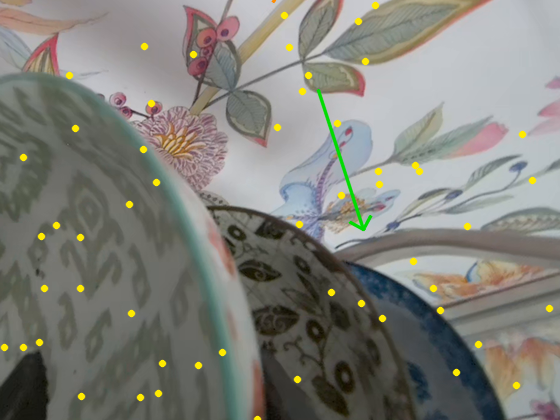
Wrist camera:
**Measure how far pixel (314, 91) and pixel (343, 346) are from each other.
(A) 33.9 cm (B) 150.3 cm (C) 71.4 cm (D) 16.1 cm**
(D)

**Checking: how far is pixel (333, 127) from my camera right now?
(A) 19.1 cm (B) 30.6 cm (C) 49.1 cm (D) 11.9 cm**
(B)

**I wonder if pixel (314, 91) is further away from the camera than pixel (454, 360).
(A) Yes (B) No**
(A)

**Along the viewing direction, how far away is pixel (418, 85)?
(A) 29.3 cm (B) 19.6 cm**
(A)

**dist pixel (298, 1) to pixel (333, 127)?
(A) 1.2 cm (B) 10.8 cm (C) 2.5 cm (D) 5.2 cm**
(B)

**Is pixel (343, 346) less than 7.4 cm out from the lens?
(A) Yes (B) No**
(B)

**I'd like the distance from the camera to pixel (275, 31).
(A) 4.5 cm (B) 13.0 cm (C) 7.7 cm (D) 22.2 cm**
(D)

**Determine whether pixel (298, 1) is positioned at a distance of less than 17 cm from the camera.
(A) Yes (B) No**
(B)

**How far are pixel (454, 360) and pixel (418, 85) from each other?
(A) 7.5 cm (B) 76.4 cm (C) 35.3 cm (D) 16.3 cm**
(D)

